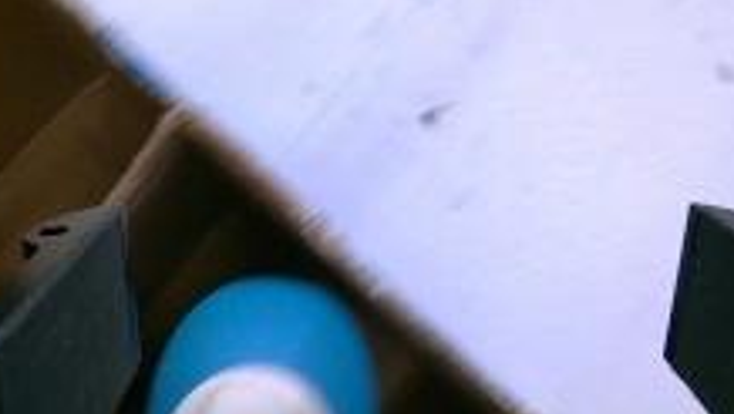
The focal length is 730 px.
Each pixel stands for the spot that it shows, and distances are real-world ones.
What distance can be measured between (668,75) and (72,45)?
0.890 feet

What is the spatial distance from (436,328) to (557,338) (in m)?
0.06

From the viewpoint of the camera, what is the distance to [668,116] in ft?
1.15

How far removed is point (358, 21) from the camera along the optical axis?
35.0 centimetres

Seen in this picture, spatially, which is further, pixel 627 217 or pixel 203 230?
pixel 627 217

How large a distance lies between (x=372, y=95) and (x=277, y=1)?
0.209ft

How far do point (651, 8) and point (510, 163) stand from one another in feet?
0.34

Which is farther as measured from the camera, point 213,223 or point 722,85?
point 722,85

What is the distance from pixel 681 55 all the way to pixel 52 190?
30.3cm

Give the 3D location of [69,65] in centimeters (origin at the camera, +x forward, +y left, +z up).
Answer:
(31.3, 12.9, 6.1)

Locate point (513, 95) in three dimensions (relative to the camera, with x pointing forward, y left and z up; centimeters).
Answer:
(34.9, -6.8, 5.2)

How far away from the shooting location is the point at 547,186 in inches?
13.52

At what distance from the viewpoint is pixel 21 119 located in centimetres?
31.4

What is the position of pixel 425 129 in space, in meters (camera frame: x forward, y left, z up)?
(0.344, -0.027, 0.036)

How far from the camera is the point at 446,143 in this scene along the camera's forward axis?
1.127 feet

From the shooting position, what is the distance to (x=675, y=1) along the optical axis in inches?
14.16

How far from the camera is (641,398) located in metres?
0.33

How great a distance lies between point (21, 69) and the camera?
11.28 inches

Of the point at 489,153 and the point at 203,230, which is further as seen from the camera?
the point at 489,153

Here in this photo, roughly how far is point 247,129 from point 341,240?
0.07 m

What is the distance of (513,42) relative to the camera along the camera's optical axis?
352 millimetres
